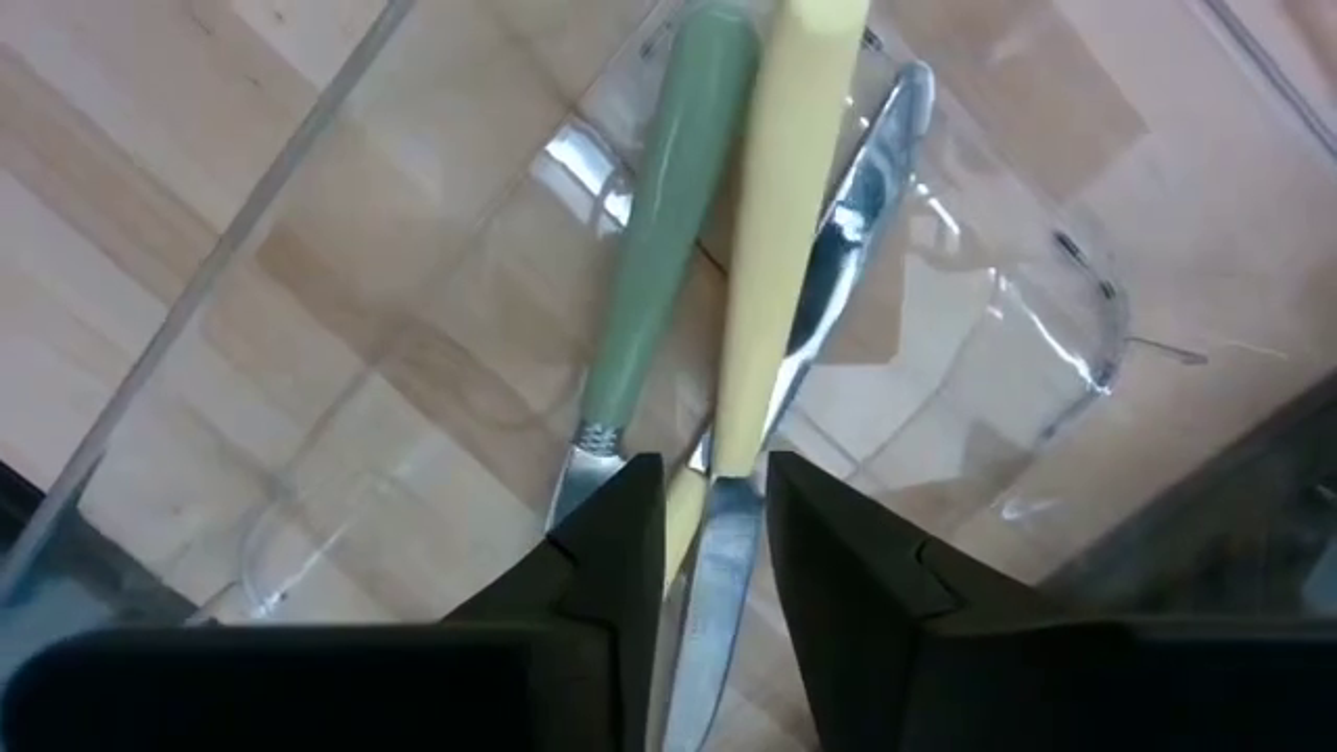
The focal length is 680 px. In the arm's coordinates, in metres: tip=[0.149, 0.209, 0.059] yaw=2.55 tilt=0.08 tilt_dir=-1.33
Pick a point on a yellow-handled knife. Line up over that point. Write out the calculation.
Yellow-handled knife: at (788, 209)
Going straight down, the gripper lands at: (725, 403)
Error right in the image ≈ 0.010 m
Error up in the image ≈ 0.041 m
Image right, in the arm's axes = (cos(yaw), sin(yaw)) = (cos(2.55), sin(2.55)) = (-0.830, 0.558)
Image up, in the arm's axes = (-sin(yaw), cos(yaw)) = (-0.558, -0.830)
Move = error right · image right + error up · image up = 0.010 · (-0.830, 0.558) + 0.041 · (-0.558, -0.830) = (-0.031, -0.028) m
Goal = tip + move = (0.149, 0.209) + (-0.031, -0.028) = (0.118, 0.181) m
Distance to move = √((-0.031)² + (-0.028)²) = 0.042 m
Lined up before moving (within 0.02 m)? 0.042 ≥ 0.02, so no
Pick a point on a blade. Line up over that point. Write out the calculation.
Blade: at (711, 485)
Going straight down, the gripper lands at: (725, 403)
Error right in the image ≈ -0.002 m
Error up in the image ≈ -0.022 m
Image right, in the arm's axes = (cos(yaw), sin(yaw)) = (cos(2.55), sin(2.55)) = (-0.830, 0.558)
Image up, in the arm's axes = (-sin(yaw), cos(yaw)) = (-0.558, -0.830)
Move = error right · image right + error up · image up = -0.002 · (-0.830, 0.558) + (-0.022) · (-0.558, -0.830) = (0.014, 0.017) m
Goal = tip + move = (0.149, 0.209) + (0.014, 0.017) = (0.163, 0.226) m
Distance to move = √(0.014² + 0.017²) = 0.022 m
Lined up before moving (within 0.02 m)? 0.022 ≥ 0.02, so no
